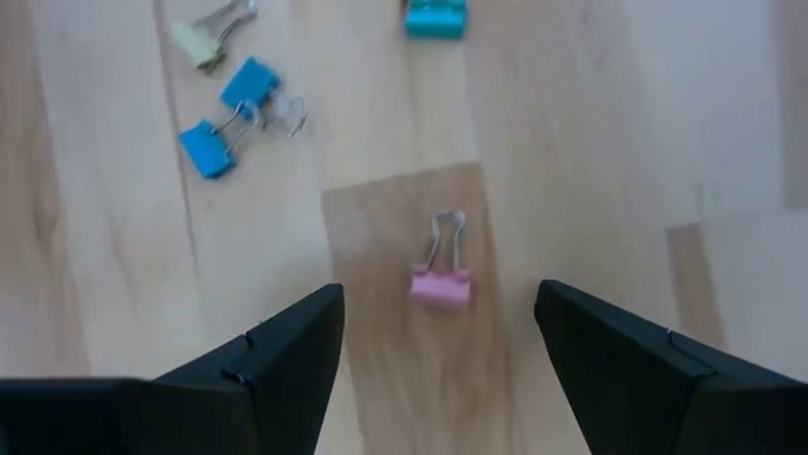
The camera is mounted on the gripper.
**Question:** sideways + vertical offset from gripper axis to the pink clip at <441, 283>
[millimeters] Reply in plain English.
**Answer:** For a straight-on approach to the pink clip at <441, 283>, shift the end effector 1 mm left and 6 mm up.

